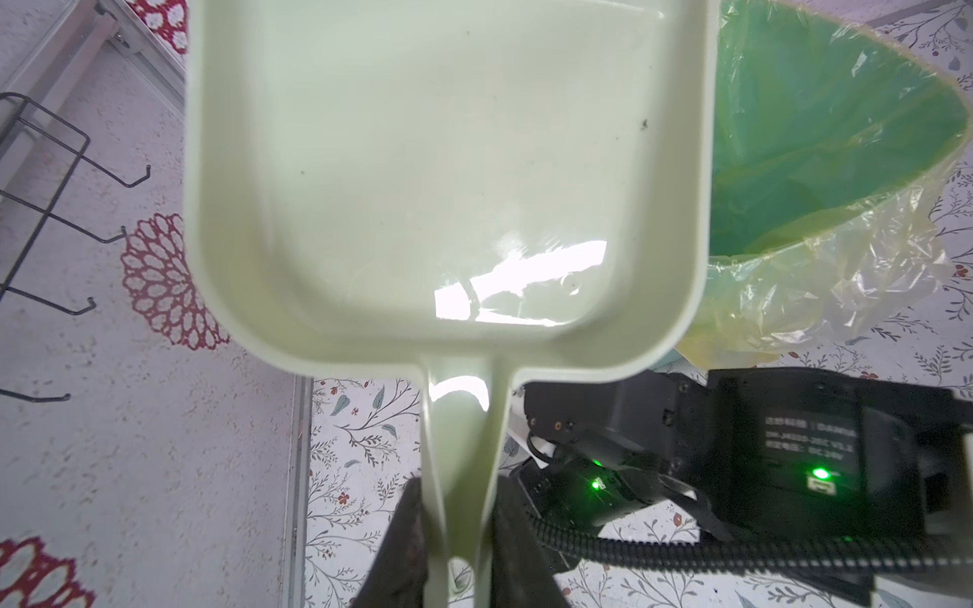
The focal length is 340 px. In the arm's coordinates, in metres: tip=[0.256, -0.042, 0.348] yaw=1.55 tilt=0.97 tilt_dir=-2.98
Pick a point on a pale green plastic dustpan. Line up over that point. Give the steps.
Pale green plastic dustpan: pixel (447, 163)
Going straight down, the gripper lands at: (454, 499)
Error right in the picture ≈ 0.009 m, ignoring height (the point only appears left of the landing spot because of the viewpoint)
Error up in the picture ≈ 0.075 m
Picture right, in the arm's axes = (cos(yaw), sin(yaw)) = (cos(1.55), sin(1.55)) = (0.021, 1.000)
Picture up, in the arm's axes = (-sin(yaw), cos(yaw)) = (-1.000, 0.021)
Move = error right × picture right + error up × picture up = 0.009 × (0.021, 1.000) + 0.075 × (-1.000, 0.021) = (-0.075, 0.011) m
New position = tip + move = (0.256, -0.042) + (-0.075, 0.011) = (0.181, -0.031) m
Length of the move = √((-0.075)² + 0.011²) = 0.076 m
Lined up to begin with (within 0.02 m)? 0.076 ≥ 0.02, so no
